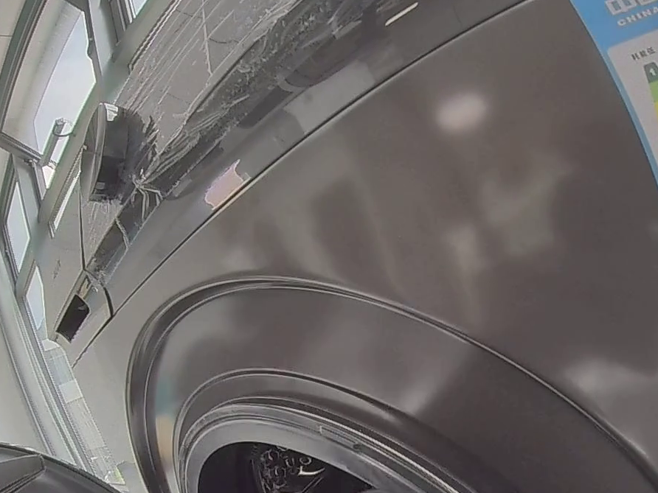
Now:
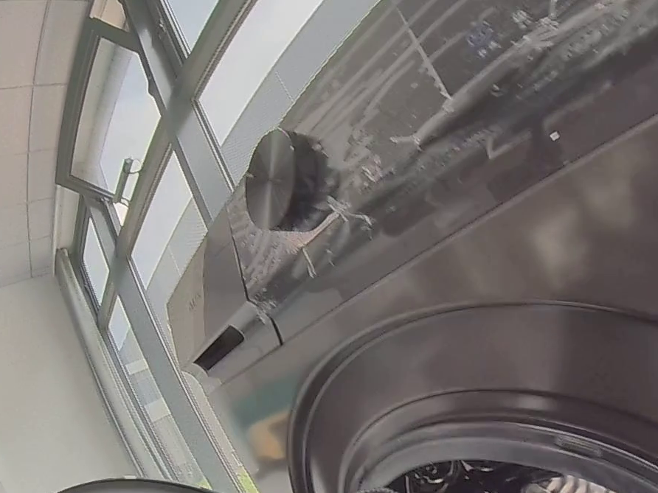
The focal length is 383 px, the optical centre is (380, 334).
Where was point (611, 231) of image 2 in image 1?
[342, 207]
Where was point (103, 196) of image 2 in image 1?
[32, 157]
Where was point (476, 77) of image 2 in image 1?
[230, 53]
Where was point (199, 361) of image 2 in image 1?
[60, 330]
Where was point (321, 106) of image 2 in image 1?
[142, 82]
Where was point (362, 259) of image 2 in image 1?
[158, 233]
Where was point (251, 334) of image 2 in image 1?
[92, 305]
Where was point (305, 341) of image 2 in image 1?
[127, 315]
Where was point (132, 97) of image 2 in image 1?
[73, 58]
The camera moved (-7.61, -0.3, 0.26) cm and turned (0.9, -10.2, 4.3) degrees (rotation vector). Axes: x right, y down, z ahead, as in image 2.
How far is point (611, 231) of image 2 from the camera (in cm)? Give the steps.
Match in image 1: (342, 207)
Lens distortion: too large to triangulate
Estimated depth ≈ 12.2 cm
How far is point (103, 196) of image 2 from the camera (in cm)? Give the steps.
Match in image 1: (32, 157)
Lens distortion: too large to triangulate
Estimated depth ≈ 233.5 cm
